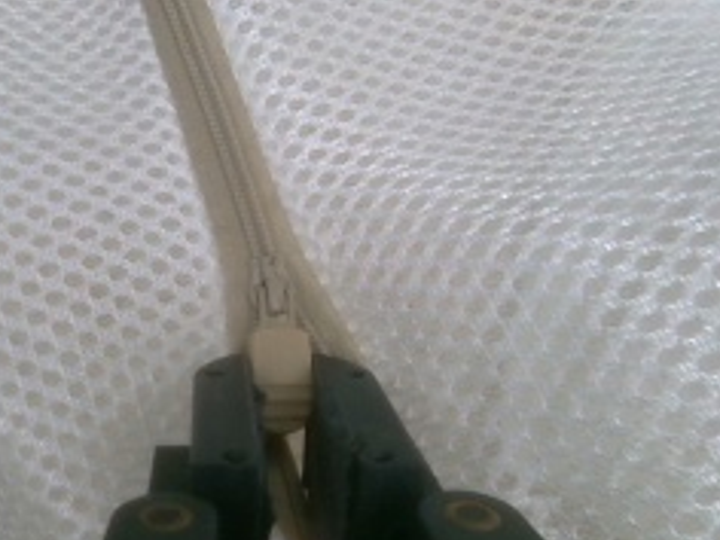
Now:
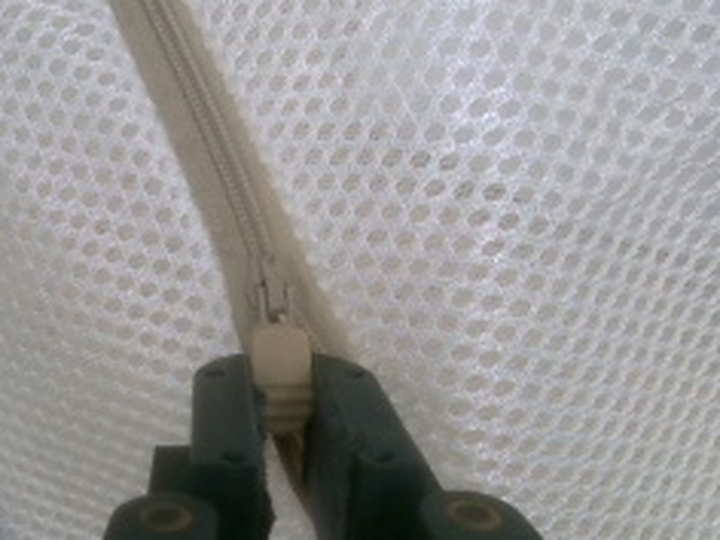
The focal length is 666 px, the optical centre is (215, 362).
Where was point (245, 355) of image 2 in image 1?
moved
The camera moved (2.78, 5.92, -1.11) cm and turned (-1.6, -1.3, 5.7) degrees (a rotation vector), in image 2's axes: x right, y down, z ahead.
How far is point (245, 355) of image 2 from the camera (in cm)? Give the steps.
In image 1: it moved, so can't triangulate
Depth by eye ≈ 9.6 cm
